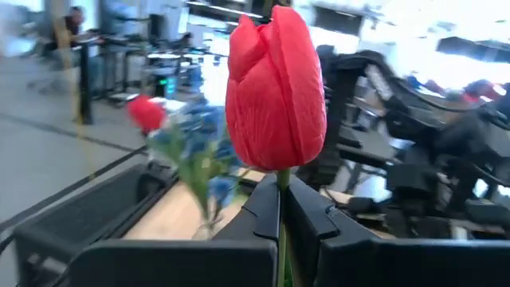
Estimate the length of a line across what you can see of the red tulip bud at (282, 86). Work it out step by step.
Actual size ≈ 3.2 cm
Endpoints: (227, 91), (322, 84)
Size in the image = √((322 − 227)² + (91 − 84)²) = 95 px
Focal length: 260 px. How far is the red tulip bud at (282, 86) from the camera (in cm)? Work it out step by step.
Distance = focal length × actual size / size in the image = 260 × 3.2 / 95 = 8.8 cm
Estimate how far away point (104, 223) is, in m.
0.888
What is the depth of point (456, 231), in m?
0.321
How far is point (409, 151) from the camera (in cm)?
40.5
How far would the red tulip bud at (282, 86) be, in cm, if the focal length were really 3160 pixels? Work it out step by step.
Distance = focal length × actual size / size in the image = 3160 × 3.2 / 95 = 106.4 cm
